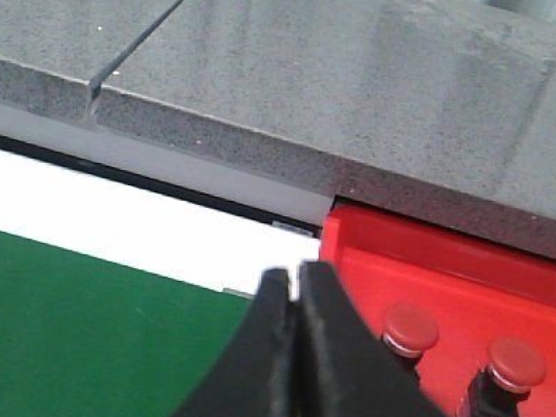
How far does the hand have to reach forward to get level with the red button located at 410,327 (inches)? Approx. 10.5 inches.
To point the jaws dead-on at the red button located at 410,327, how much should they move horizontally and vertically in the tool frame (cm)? It's 6.9 centimetres right and 19.8 centimetres down.
